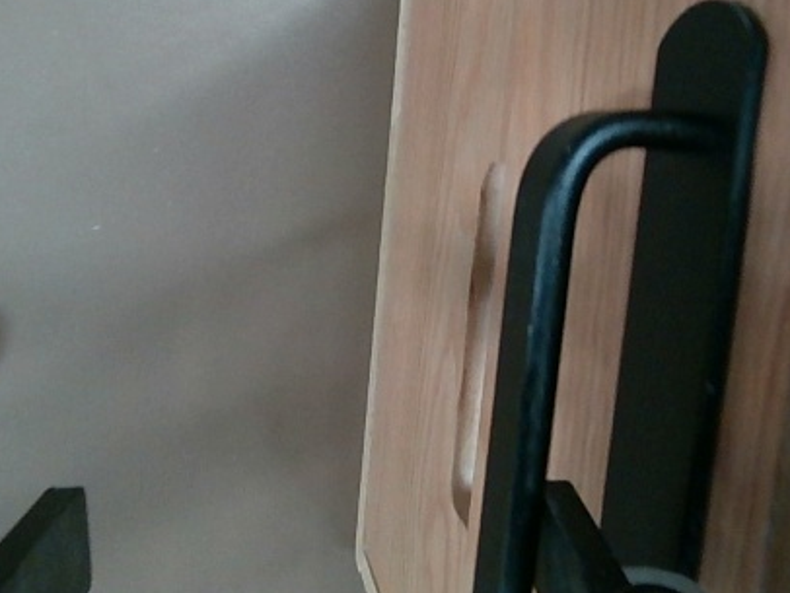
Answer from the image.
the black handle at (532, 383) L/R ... right
